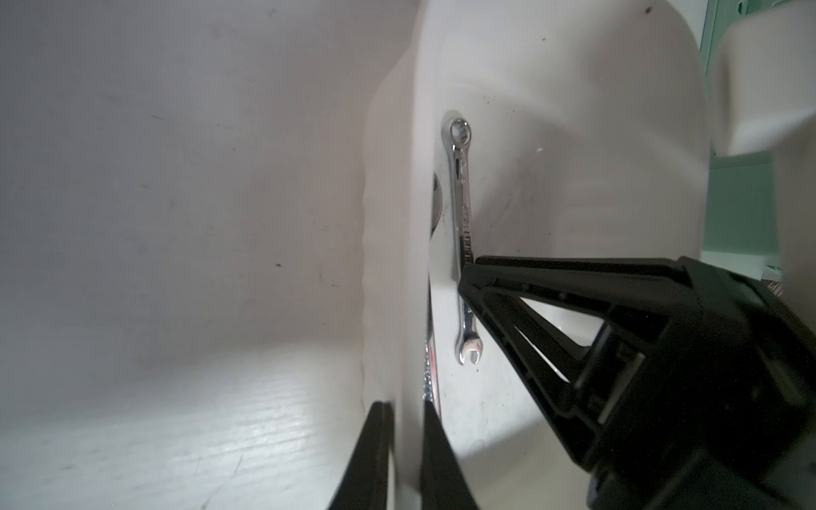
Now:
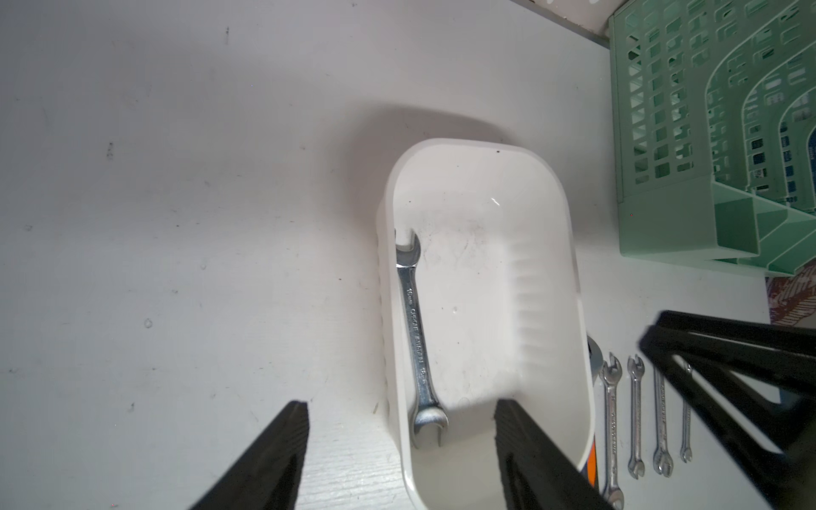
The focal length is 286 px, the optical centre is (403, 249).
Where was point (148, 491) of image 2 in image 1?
out of view
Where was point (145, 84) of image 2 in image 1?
out of view
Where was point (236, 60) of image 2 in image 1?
out of view
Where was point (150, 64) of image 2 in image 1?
out of view
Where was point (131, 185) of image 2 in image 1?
out of view
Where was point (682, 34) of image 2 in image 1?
out of view
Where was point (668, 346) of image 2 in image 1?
moved
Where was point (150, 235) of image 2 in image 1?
out of view
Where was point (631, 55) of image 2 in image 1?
out of view
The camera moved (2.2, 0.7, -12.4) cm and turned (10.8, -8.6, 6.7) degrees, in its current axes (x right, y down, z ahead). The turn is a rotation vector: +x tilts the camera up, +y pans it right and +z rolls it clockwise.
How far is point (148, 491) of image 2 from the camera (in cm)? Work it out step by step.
In image 1: out of view, so can't triangulate
Estimated depth ≈ 18.0 cm
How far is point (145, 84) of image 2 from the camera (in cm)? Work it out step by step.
In image 1: out of view, so can't triangulate
Estimated depth ≈ 20.5 cm
